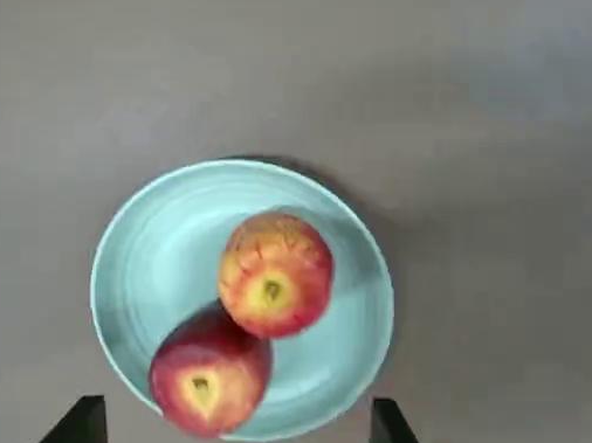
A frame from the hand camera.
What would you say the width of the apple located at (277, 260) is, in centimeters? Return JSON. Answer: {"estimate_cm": 6.3}
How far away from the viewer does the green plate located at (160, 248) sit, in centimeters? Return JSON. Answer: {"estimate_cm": 30.9}
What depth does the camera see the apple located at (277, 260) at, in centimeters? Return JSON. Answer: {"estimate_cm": 24.4}
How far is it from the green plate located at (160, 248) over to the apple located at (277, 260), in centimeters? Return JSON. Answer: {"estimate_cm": 10.2}
